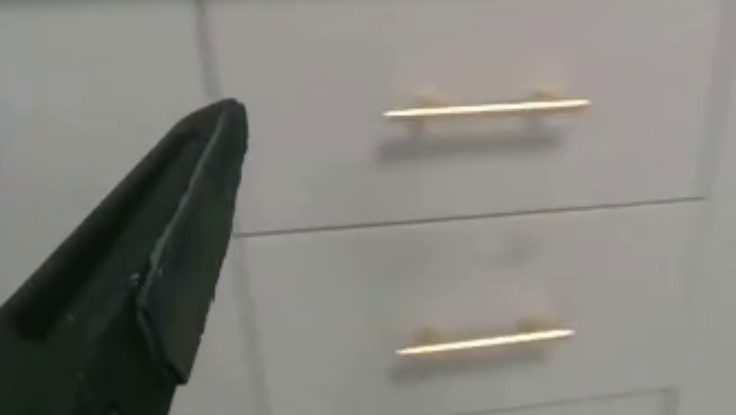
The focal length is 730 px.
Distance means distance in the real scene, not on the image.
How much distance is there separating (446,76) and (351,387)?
0.320 meters

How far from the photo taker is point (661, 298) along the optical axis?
2.259ft

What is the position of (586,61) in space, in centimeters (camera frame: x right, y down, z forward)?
(17.6, -11.8, 56.1)

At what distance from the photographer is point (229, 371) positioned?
69.5cm

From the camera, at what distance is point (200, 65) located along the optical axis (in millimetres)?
547

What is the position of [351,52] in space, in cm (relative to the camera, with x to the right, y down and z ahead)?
(-1.2, -11.8, 54.6)

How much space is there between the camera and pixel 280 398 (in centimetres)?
71.5

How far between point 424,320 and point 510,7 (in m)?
0.299

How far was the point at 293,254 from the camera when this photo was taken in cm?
63.4

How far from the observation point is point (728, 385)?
75.8 cm

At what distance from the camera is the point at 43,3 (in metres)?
0.521

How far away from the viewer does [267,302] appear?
658 mm

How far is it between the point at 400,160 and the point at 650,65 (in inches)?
8.70

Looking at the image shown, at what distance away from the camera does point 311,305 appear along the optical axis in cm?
66.3

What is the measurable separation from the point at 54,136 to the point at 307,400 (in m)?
0.328

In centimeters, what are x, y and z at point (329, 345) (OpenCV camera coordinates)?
(-3.2, 12.3, 68.6)

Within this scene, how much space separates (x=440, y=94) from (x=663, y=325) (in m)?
0.346

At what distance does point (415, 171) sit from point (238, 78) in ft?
0.521
